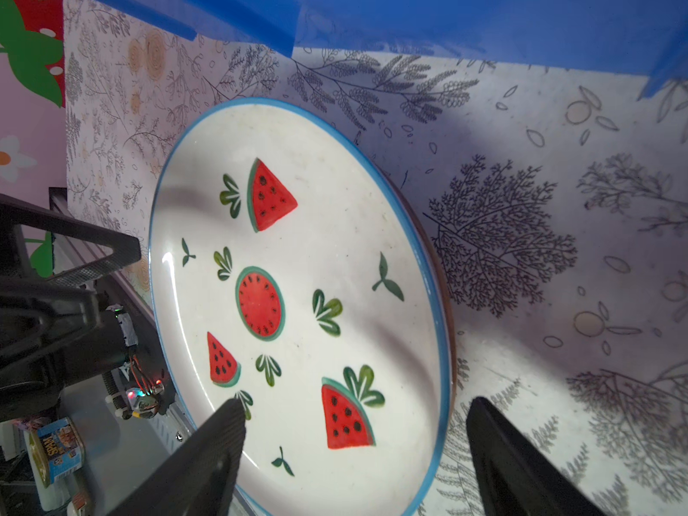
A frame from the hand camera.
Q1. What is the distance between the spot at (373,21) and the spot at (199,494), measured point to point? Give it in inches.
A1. Somewhere around 5.6 in.

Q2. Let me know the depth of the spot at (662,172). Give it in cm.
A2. The camera is 8.9 cm from the spot at (662,172).

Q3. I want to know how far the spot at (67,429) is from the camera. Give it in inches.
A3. It's roughly 22.5 in from the lens.

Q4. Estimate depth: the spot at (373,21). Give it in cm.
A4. 10.0 cm from the camera.

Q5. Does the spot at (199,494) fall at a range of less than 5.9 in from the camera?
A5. yep

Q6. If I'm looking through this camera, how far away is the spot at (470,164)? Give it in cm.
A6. 12.2 cm or so.

